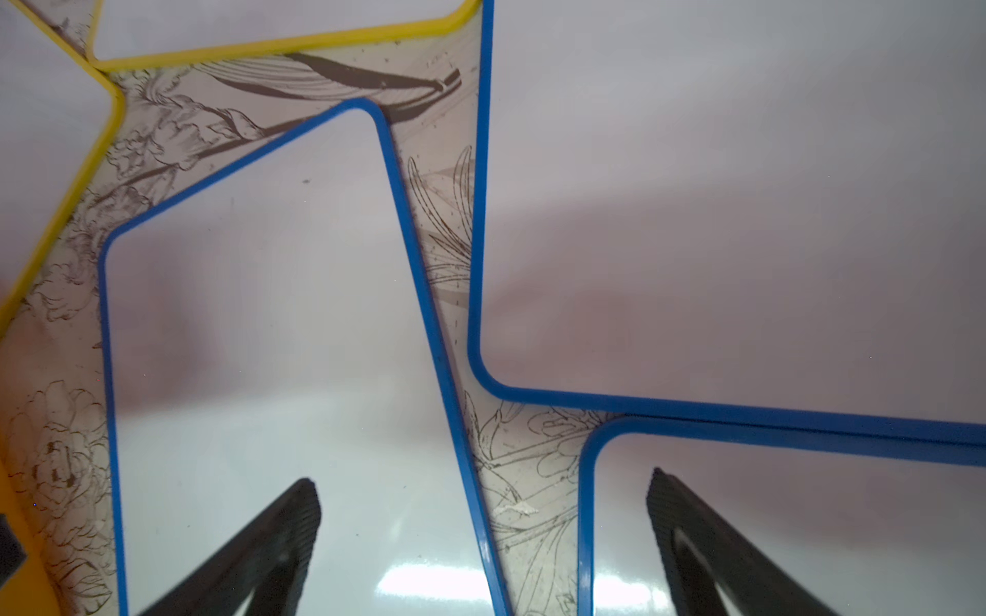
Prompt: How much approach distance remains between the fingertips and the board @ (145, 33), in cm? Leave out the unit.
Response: 23.2

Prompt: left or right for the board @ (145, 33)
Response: left

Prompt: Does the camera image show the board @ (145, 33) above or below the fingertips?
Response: above

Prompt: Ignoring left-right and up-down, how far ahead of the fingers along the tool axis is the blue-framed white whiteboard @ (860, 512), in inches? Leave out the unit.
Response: 0.5

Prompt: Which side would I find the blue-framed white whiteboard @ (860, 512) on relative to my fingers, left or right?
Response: right

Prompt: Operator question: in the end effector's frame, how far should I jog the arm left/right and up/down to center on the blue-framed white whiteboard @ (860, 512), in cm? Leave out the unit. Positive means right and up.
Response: [12.4, -2.1]

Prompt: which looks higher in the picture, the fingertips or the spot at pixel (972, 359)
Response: the spot at pixel (972, 359)

